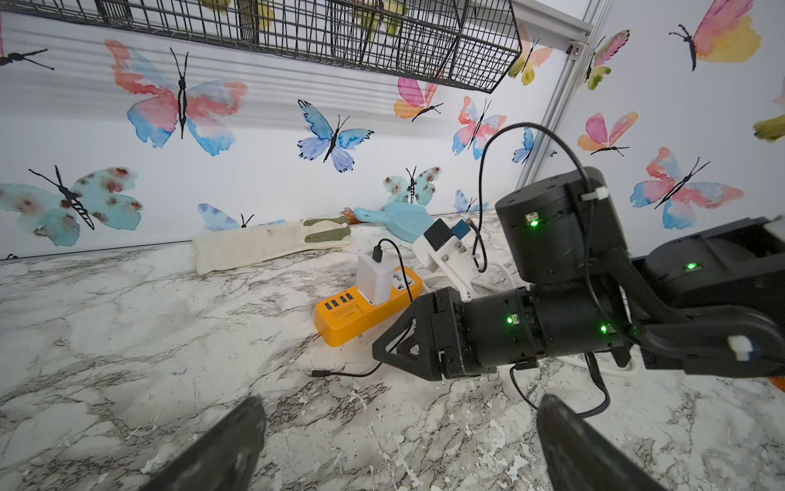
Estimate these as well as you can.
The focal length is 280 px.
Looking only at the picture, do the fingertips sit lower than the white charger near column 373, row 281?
Yes.
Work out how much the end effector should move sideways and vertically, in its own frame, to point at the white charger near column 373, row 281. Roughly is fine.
Go 28 millimeters to the left and 104 millimeters down.
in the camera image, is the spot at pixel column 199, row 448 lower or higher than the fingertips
The spot at pixel column 199, row 448 is lower in the camera image.
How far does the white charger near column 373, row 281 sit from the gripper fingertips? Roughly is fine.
It's 258 millimeters.
